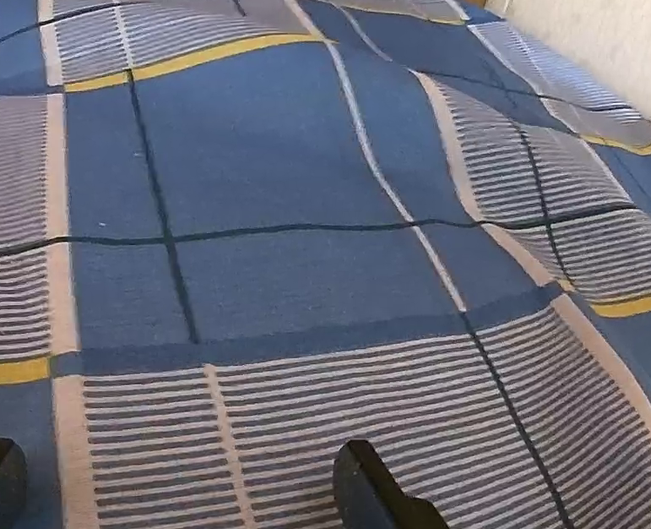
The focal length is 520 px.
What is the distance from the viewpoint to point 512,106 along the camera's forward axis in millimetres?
328

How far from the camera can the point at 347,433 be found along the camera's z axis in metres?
0.13

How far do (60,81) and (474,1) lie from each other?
502mm

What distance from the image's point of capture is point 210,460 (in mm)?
116

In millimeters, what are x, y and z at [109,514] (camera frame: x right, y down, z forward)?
(-46, 56, 98)

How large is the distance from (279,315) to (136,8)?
0.589 feet

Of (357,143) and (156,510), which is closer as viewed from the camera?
(156,510)

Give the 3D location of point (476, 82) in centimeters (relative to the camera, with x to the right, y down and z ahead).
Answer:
(11.0, -12.4, 33.6)

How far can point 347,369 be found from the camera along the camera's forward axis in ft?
0.48

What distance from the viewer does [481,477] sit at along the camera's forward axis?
13.5 cm

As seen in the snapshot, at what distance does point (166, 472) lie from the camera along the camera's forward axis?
0.361 feet

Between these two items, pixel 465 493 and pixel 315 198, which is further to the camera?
pixel 315 198

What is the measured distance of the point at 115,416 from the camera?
0.12 metres

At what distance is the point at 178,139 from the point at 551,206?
168 millimetres

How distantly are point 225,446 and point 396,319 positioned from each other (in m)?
0.07

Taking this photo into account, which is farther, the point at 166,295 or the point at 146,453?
the point at 166,295

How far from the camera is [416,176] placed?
8.86 inches

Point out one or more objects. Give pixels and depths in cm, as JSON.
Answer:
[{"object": "blue checked cloth", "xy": [233, 155], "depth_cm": 20.3}]
